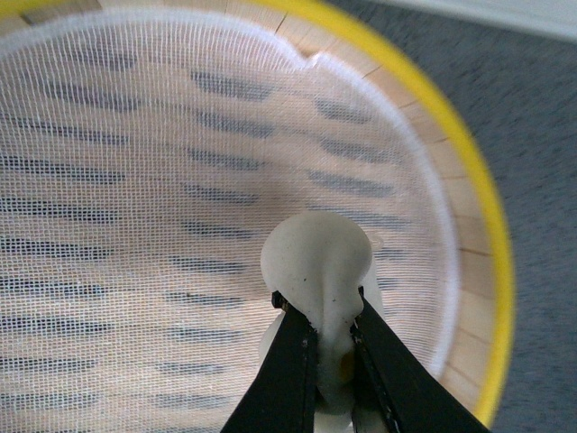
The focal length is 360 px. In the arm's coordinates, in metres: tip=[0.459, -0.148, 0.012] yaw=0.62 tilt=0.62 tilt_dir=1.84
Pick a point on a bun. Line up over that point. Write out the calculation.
Bun: at (315, 257)
Where the gripper would land: (324, 287)
Gap right in the picture ≈ -0.009 m
Gap up in the picture ≈ 0.009 m
Picture right, in the arm's axes = (cos(yaw), sin(yaw)) = (cos(0.62), sin(0.62)) = (0.814, 0.581)
Picture up, in the arm's axes = (-sin(yaw), cos(yaw)) = (-0.581, 0.814)
Move = gap right × picture right + gap up × picture up = -0.009 × (0.814, 0.581) + 0.009 × (-0.581, 0.814) = (-0.013, 0.002) m
New position = tip + move = (0.459, -0.148) + (-0.013, 0.002) = (0.446, -0.146) m
Distance to move = √((-0.013)² + 0.002²) = 0.013 m
Lined up before the move (within 0.02 m)? 0.013 < 0.02, so yes
